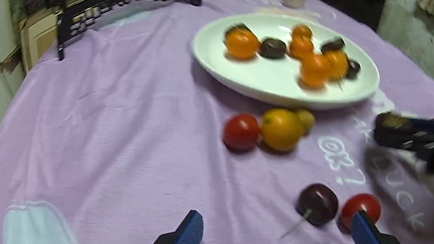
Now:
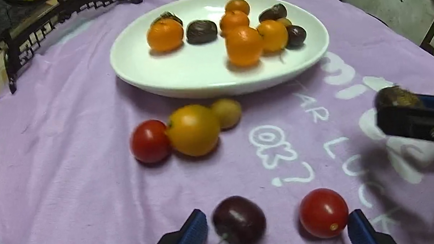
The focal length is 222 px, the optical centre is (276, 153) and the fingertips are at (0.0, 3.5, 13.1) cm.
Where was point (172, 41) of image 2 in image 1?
[249, 51]
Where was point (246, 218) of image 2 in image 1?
[327, 200]
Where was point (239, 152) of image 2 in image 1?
[311, 154]
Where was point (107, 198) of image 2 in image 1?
[189, 172]
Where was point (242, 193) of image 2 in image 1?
[321, 182]
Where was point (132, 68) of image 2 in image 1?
[218, 66]
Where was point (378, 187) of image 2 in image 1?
[409, 196]
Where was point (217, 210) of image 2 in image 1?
[305, 191]
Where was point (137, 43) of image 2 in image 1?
[215, 44]
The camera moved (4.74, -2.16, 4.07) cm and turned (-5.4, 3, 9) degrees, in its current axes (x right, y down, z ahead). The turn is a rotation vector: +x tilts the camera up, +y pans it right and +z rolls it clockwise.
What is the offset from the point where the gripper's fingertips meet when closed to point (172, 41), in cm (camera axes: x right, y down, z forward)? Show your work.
Match in image 1: (249, 51)
Lens distortion: too large to triangulate
Depth by eye ≈ 20.7 cm
Right of the camera ≈ -11.7 cm
Down from the camera ≈ -12.6 cm
Offset = (right, down, depth) − fingertips = (-11.7, -12.6, 20.7) − (0.0, 3.5, 13.1) = (-11.7, -16.1, 7.6) cm
Is that point where the fingertips would close? no
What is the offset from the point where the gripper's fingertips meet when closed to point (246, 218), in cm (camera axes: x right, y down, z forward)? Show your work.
Match in image 1: (327, 200)
Lens distortion: small
Corrected for the turn = (327, 200) rotated by (5.4, -3, -9) degrees = (319, 171)
Disparity in x = 319 − 246 = 73 px
Pixels from centre = 319 − 276 = 43 px
Depth = (focal length × move right − pixels from centre × move ahead) / disparity = (222 × 4.74 − 43 × 4.07) / 73 = (1052.28 − 175.01) / 73 = 877.27 / 73 = 12.0 cm
Right of the camera ≈ -1.7 cm
Down from the camera ≈ 3.7 cm
Offset = (right, down, depth) − fingertips = (-1.7, 3.7, 12.0) − (0.0, 3.5, 13.1) = (-1.7, 0.2, -1.1) cm
Is that point where the fingertips would close? yes
